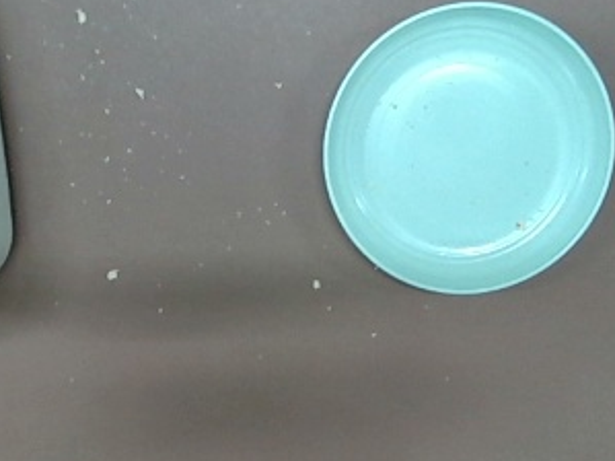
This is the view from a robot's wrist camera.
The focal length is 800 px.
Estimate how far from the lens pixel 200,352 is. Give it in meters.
0.599 m.

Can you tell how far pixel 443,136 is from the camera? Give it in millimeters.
568 mm.

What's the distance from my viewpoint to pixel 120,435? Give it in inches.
24.0 in.

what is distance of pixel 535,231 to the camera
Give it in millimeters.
578 mm.

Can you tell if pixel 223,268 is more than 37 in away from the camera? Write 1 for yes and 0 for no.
0

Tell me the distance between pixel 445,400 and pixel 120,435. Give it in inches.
10.0 in.

